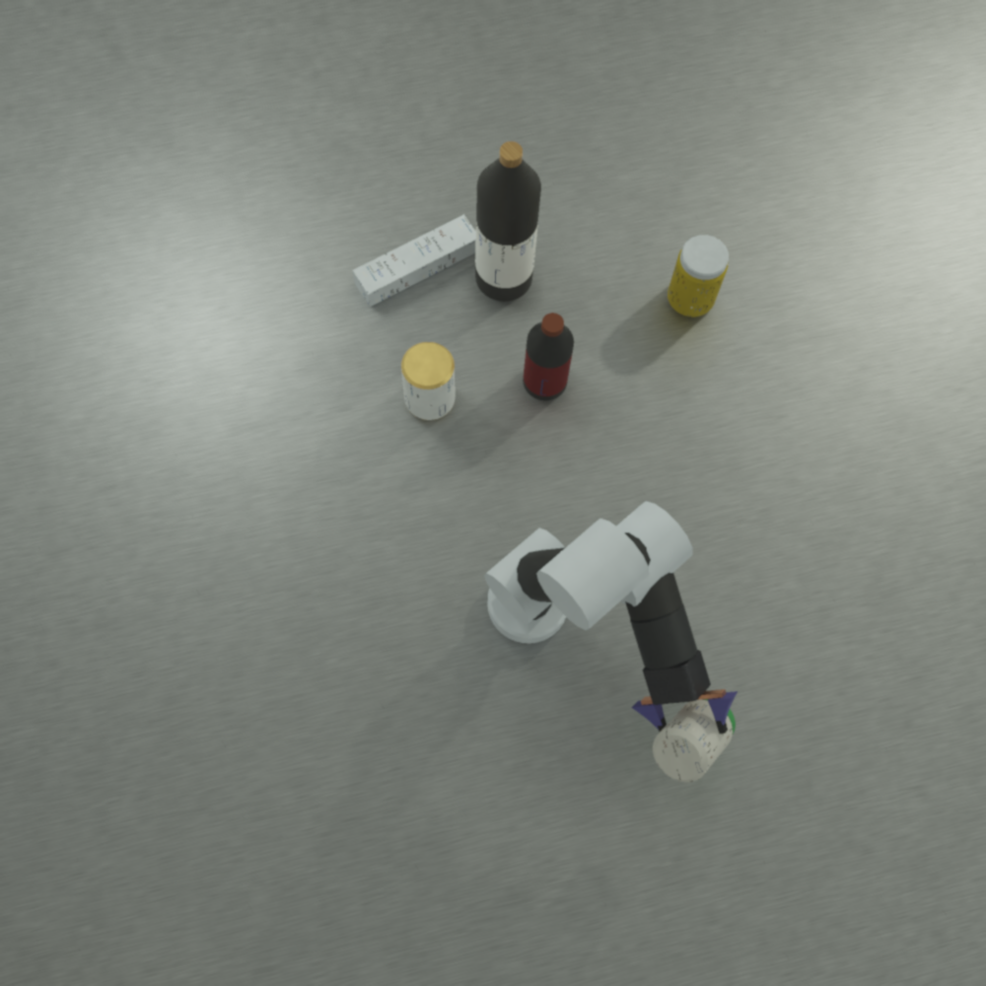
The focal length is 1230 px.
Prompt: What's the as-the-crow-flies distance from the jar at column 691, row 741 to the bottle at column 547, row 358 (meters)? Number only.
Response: 0.57

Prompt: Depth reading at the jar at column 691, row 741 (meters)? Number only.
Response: 1.41

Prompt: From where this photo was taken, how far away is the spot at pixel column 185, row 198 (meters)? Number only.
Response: 1.93

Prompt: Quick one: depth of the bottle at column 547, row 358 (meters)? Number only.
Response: 1.70

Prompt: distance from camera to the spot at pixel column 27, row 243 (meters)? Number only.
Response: 1.89

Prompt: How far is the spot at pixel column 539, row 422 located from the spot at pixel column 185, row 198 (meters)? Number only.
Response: 0.67

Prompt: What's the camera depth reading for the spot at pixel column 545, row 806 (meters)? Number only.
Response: 1.60

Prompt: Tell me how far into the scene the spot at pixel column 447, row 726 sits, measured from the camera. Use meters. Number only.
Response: 1.64

